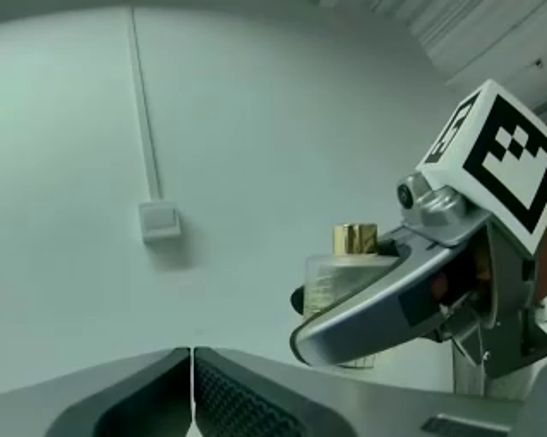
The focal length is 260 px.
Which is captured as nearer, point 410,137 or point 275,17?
point 275,17

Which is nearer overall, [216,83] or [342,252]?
[342,252]

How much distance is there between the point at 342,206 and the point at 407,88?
0.914 meters

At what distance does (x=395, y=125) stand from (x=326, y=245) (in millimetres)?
690

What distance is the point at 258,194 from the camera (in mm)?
697

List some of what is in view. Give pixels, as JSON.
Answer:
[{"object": "bottle", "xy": [343, 290]}]

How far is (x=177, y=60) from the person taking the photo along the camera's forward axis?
2.307ft

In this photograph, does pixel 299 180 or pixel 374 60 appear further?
pixel 374 60

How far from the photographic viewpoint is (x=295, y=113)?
843mm

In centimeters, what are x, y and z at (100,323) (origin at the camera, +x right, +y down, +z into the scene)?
(-35.9, 23.0, 44.4)

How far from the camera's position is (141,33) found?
26.62 inches

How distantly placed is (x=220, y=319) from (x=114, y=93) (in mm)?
670

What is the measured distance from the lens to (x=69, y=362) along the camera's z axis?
0.390 m

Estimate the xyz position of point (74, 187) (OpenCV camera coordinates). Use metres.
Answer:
(-0.455, -0.079, 0.482)

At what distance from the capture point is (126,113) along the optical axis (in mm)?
585

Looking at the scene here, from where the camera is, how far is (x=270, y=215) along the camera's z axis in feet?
2.287

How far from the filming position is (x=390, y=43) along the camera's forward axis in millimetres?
1381

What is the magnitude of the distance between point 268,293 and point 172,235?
0.279 m
